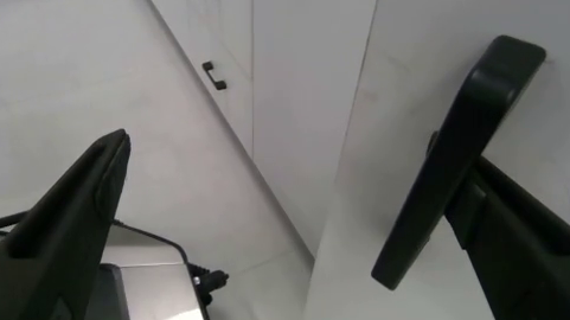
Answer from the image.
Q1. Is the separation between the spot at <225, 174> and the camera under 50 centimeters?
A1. No

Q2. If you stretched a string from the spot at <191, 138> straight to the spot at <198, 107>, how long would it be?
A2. The distance is about 12.6 centimeters.

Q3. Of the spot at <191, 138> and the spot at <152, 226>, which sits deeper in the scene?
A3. the spot at <191, 138>

